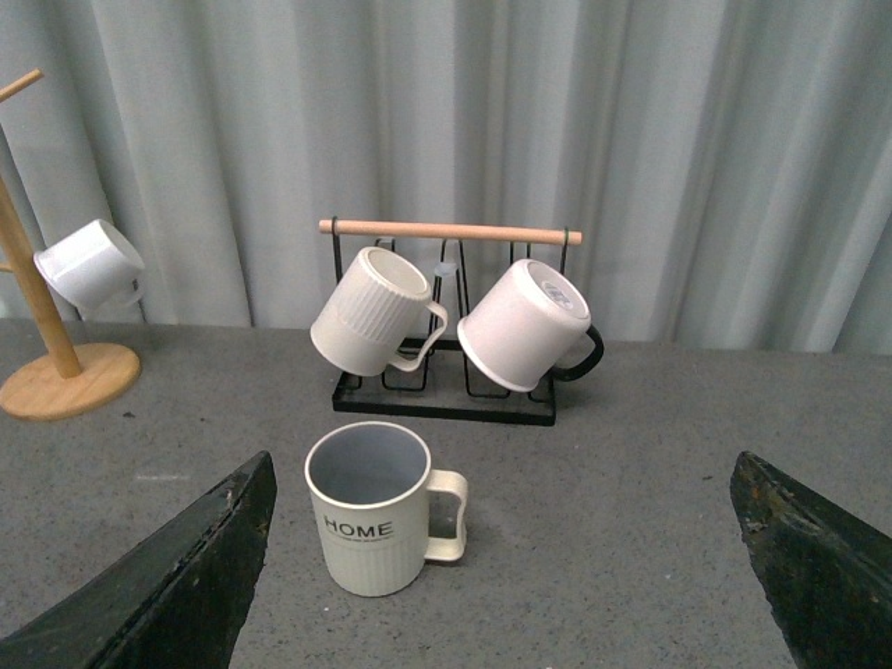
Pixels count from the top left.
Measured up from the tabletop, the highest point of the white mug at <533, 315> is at 162 mm.
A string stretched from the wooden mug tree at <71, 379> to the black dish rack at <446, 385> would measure 407 mm.
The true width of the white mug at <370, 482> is 101 mm.
